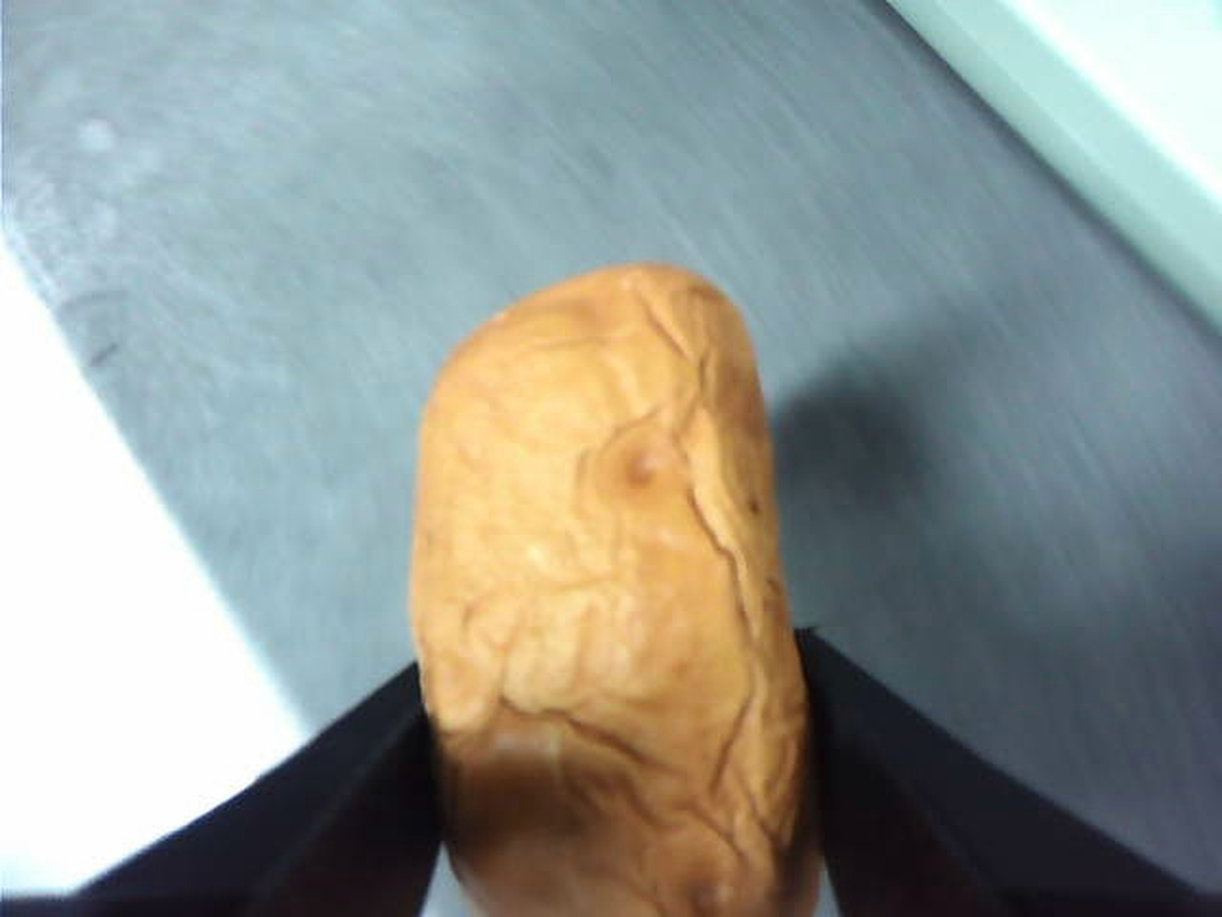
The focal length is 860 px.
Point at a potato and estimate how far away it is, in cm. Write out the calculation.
Position in the image: (611, 595)
Edge pixels: (412, 633), (783, 581)
Size in pixels = √((783 - 412)² + (633 - 581)²) = 375 px
True size ≈ 4.3 cm
Depth = focal length × true size / size in pixels = 860 × 4.3 / 375 = 9.9 cm
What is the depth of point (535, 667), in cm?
9.1
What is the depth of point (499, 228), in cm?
21.8
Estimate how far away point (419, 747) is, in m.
0.097
